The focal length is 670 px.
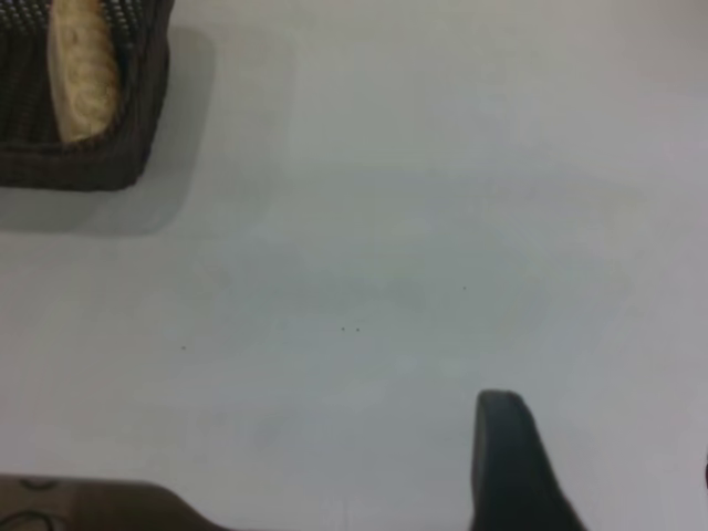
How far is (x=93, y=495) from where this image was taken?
16.17 inches

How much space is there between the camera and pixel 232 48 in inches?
22.24

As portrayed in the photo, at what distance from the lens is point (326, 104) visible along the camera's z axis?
53.5 cm

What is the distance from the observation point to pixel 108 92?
458 mm

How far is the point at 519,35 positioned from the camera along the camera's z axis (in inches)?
21.95

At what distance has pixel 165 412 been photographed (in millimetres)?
431

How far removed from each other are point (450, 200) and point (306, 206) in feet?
0.346

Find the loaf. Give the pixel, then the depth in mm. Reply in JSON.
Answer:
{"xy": [83, 66], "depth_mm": 459}

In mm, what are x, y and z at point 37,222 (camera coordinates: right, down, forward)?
(-228, -35, 497)

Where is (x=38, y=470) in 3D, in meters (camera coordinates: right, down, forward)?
(-0.191, 0.123, 0.418)

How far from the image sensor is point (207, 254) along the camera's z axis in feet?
1.574

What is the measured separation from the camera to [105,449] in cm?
42.2

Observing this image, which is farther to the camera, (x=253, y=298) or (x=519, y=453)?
(x=253, y=298)

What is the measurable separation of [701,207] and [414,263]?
208 mm

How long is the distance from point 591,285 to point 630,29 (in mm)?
239

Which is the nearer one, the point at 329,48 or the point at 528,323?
the point at 528,323

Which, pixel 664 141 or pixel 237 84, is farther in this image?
pixel 237 84

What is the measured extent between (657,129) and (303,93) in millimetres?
273
